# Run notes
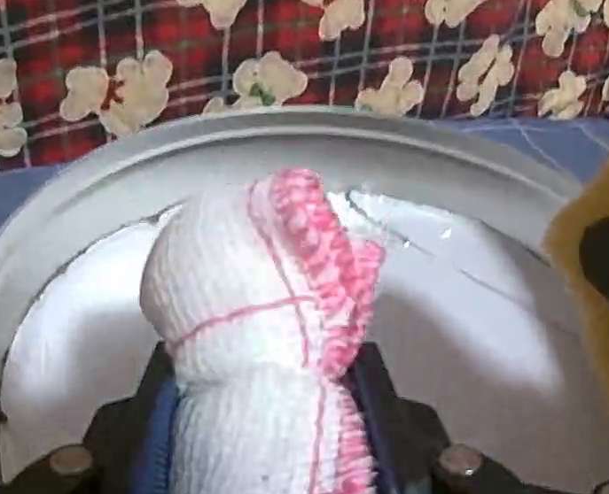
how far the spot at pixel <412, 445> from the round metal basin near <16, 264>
Roughly 153 millimeters
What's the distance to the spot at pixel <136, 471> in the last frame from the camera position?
Roughly 78 millimeters
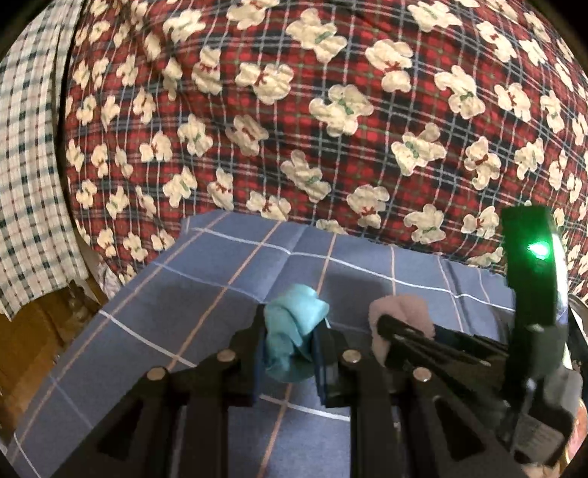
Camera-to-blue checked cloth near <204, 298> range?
Roughly 208 millimeters
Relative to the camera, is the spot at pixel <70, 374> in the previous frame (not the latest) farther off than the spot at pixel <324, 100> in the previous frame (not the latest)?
No
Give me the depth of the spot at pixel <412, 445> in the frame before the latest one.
Roughly 87 millimeters
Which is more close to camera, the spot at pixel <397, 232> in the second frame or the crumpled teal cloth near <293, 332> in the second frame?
The crumpled teal cloth near <293, 332> in the second frame
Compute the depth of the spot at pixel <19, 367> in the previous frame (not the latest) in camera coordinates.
Roughly 177 millimeters
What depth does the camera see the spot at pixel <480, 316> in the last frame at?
Roughly 221 millimeters
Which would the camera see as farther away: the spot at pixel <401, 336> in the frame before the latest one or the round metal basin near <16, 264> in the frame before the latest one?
The spot at pixel <401, 336> in the frame before the latest one
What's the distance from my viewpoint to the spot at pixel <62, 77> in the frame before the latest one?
Roughly 306 millimeters
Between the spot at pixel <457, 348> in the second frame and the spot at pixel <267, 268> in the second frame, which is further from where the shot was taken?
The spot at pixel <267, 268> in the second frame
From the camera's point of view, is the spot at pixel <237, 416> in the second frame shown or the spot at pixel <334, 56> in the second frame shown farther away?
The spot at pixel <334, 56> in the second frame shown
